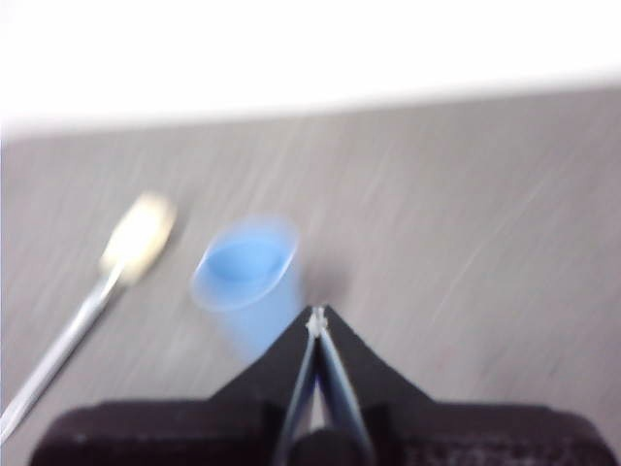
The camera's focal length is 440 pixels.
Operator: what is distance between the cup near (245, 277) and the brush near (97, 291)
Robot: ~216 mm
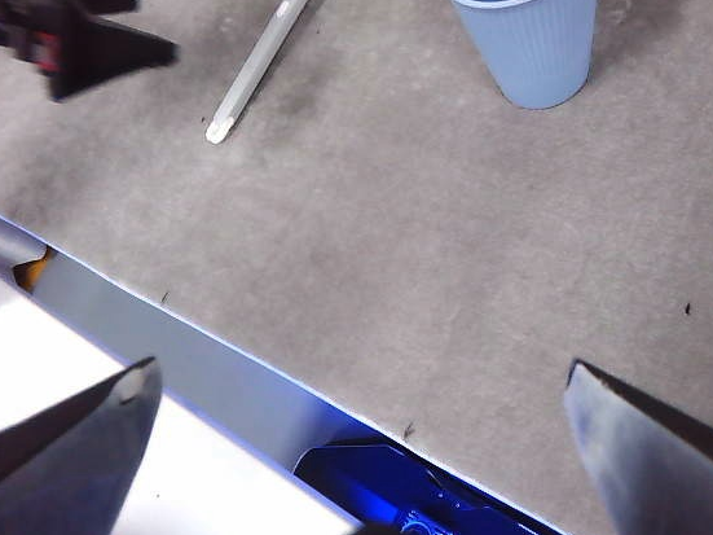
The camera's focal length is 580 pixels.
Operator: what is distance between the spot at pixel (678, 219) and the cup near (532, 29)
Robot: ~130 mm
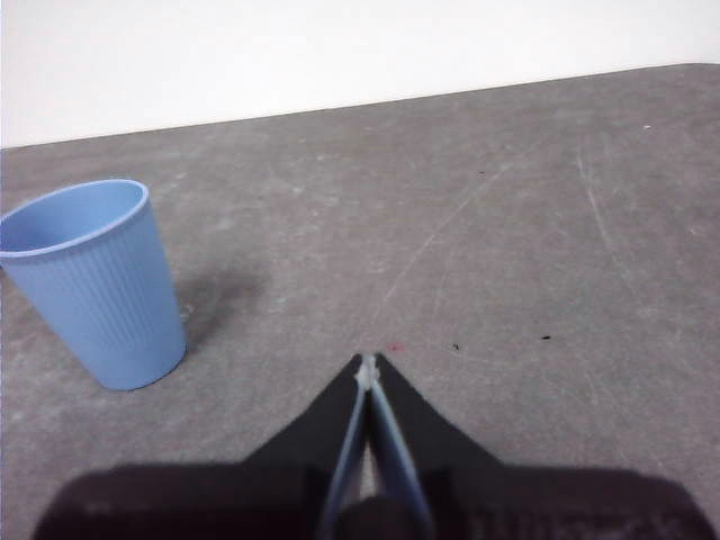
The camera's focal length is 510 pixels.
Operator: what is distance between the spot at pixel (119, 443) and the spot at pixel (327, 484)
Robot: ~244 mm
